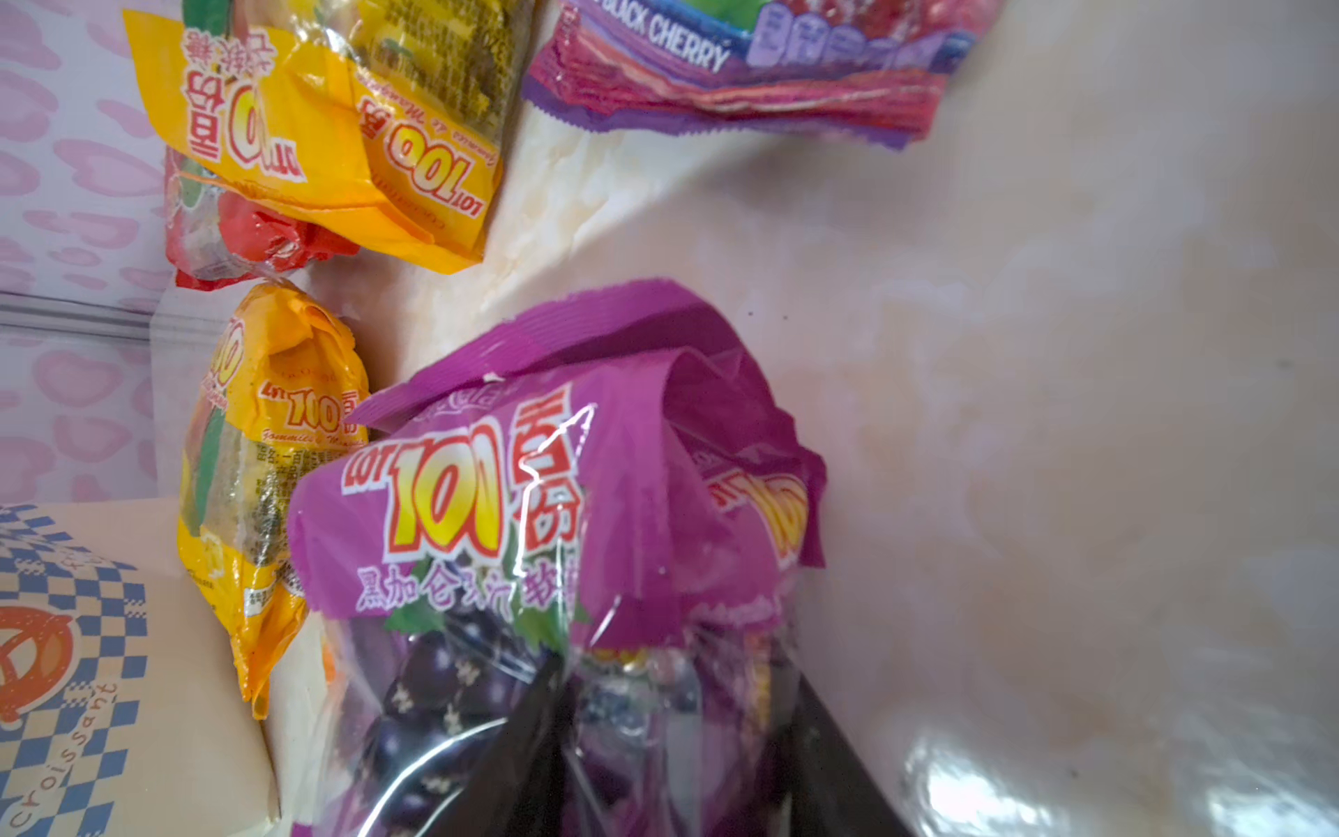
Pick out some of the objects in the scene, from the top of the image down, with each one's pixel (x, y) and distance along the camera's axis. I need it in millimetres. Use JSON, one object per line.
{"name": "red candy bag", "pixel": [878, 71], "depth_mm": 96}
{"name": "yellow candy bag", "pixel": [379, 125], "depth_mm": 149}
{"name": "red candy bag", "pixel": [217, 237], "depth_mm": 243}
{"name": "yellow candy bag", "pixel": [282, 382], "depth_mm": 205}

